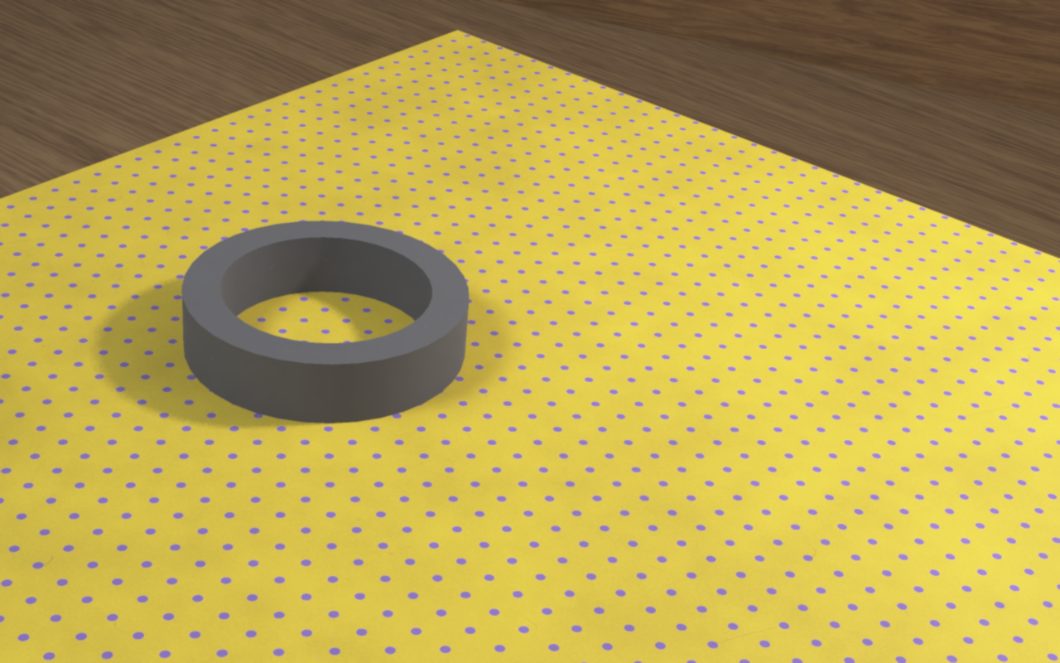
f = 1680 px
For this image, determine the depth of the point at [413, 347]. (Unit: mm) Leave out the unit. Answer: 577
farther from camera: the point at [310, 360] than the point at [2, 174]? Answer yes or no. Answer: no
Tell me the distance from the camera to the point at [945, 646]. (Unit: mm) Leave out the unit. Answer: 504
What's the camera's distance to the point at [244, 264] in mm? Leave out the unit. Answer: 625
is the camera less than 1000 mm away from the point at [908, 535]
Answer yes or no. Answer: yes
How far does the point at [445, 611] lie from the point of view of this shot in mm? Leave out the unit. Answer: 499
